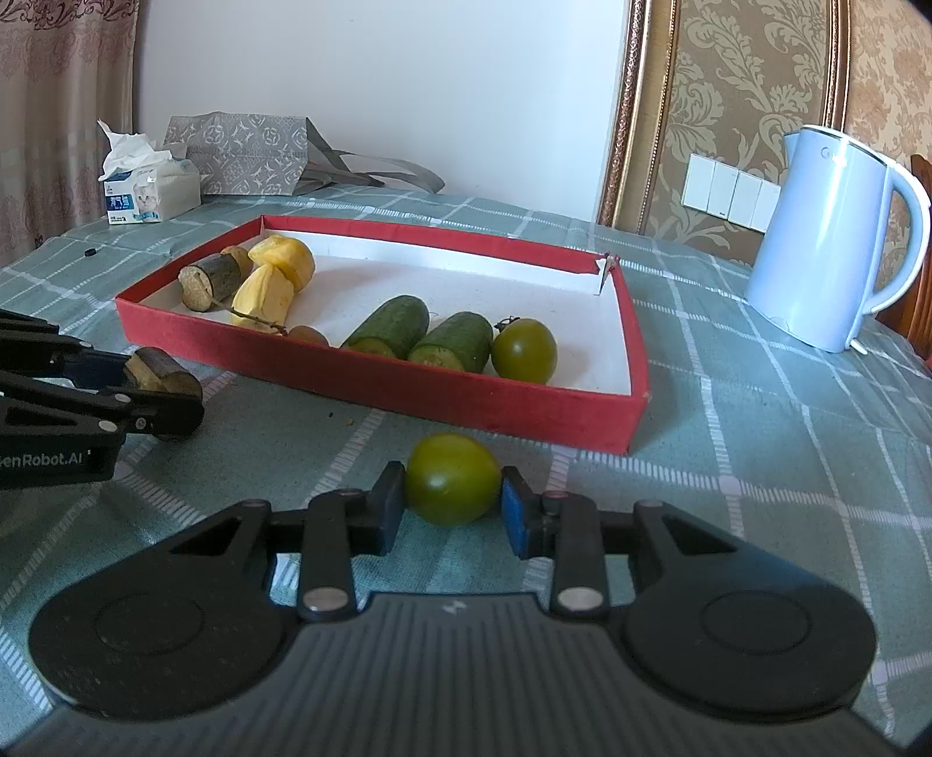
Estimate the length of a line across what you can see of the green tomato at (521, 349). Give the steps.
True size ~ 3.4 cm
Endpoints: (492, 344), (557, 355)
Size in the image = sqrt((557 - 492)**2 + (355 - 344)**2) = 66 px
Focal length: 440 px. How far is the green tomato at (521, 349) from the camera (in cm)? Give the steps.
Distance = focal length * true size / size in the image = 440 * 3.4 / 66 = 22.7 cm
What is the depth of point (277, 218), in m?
0.365
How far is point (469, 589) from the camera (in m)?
0.135
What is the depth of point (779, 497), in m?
0.175
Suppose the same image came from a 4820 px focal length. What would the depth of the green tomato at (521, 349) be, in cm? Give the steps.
Distance = focal length * true size / size in the image = 4820 * 3.4 / 66 = 248.3 cm
